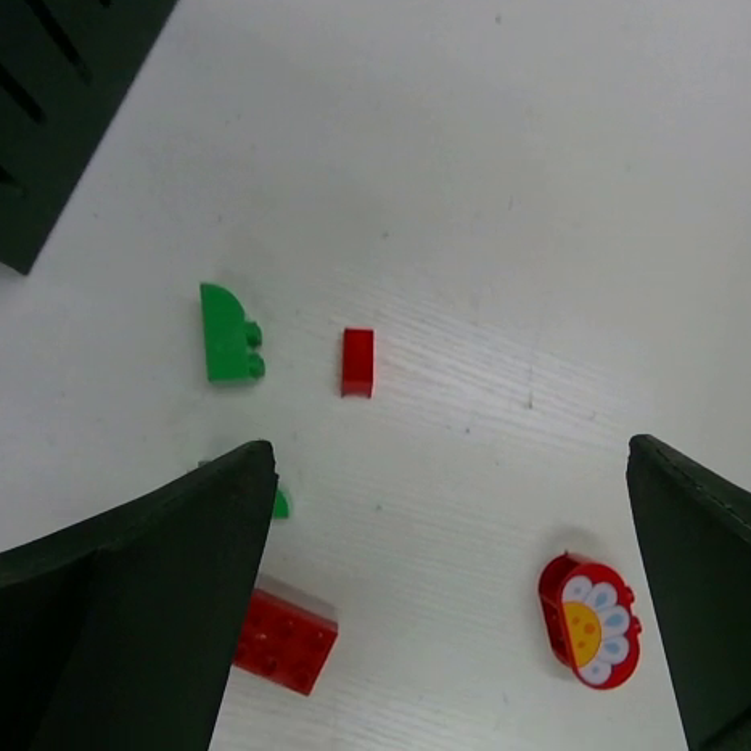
**Question:** If you had to point to where the green lego at [232, 333] is, would you point left or right of centre? Answer in JSON.
**Answer:** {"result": "left"}

**Question:** If the green lego at [232, 333] swapped spots with whatever lies at the centre of the frame, would the green lego at [232, 333] head right or left? Answer in JSON.
**Answer:** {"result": "right"}

